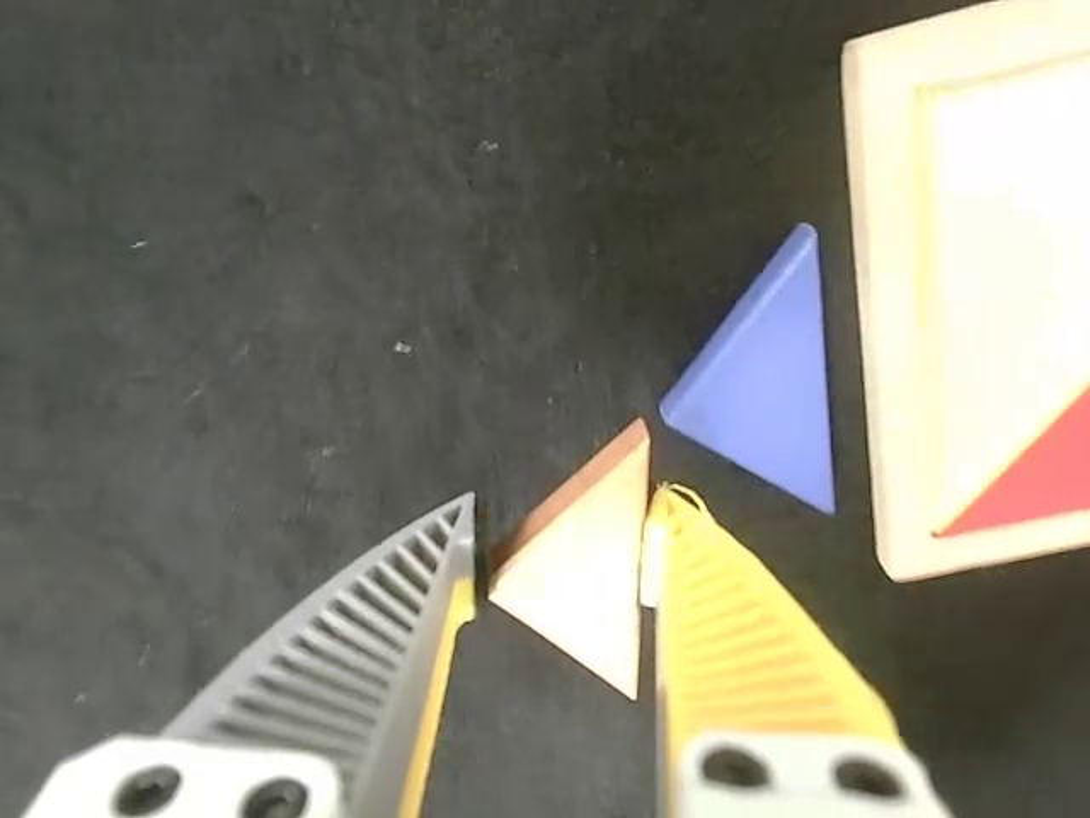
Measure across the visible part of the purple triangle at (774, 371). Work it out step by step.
Physical span ≈ 2.9 cm
Edge pixels: (680, 377), (826, 368)
Span in the image = √((826 − 680)² + (377 − 368)²) = 146 px
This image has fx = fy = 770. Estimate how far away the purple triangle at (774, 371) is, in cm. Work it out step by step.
Depth = focal length × physical span ÷ span in the image = 770 × 2.9 ÷ 146 = 15.3 cm
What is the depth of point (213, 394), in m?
0.163
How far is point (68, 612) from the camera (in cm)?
18.9
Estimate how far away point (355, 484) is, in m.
0.174
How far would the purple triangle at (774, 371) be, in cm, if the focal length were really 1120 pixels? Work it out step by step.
Depth = focal length × physical span ÷ span in the image = 1120 × 2.9 ÷ 146 = 22.2 cm
